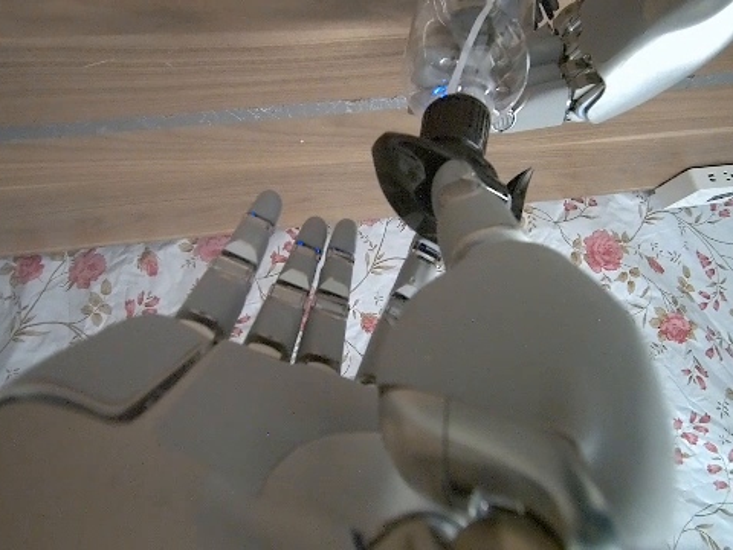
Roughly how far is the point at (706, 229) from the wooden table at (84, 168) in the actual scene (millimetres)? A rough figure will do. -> They're about 1098 mm apart.
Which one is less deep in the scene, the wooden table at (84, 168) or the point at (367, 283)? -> The wooden table at (84, 168) is closer.
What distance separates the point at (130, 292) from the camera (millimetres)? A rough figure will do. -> The depth is 550 mm.
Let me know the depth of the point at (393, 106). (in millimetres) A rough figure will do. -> Looks like 392 mm.
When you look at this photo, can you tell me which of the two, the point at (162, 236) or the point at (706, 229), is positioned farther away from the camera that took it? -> The point at (706, 229) is farther.
